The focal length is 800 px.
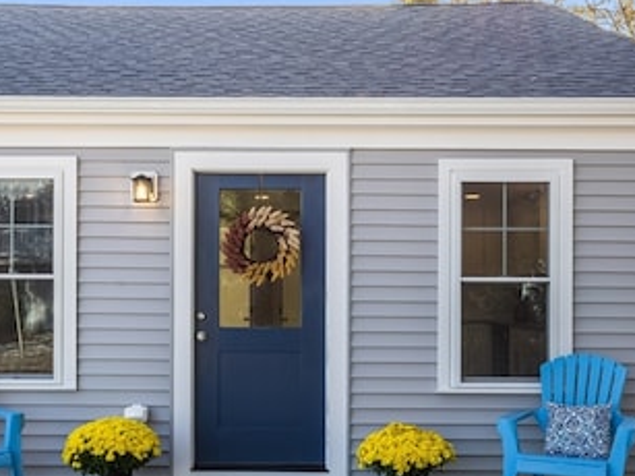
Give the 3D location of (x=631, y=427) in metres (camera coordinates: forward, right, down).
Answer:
(3.87, 1.52, 0.92)

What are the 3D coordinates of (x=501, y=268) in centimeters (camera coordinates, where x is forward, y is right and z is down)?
(466, 106, 18)

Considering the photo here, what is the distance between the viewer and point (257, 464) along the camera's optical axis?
15.1 ft

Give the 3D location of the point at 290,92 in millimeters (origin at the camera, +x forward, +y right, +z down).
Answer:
(4608, -157, -829)

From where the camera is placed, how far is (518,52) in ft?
17.9

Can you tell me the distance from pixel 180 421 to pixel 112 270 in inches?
37.6

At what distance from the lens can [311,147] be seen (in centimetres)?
462

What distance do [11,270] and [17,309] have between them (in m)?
0.23

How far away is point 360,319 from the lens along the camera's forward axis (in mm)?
4603

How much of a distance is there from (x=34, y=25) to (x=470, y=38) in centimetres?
322

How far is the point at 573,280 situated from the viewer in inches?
183

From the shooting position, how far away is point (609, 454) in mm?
4004

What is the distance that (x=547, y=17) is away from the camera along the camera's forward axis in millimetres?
6329

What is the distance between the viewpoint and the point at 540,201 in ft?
15.4

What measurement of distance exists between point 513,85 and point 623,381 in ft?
5.83

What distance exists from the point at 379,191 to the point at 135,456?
6.56 ft

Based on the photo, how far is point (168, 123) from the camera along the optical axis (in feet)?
14.9

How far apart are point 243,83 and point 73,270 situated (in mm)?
1471
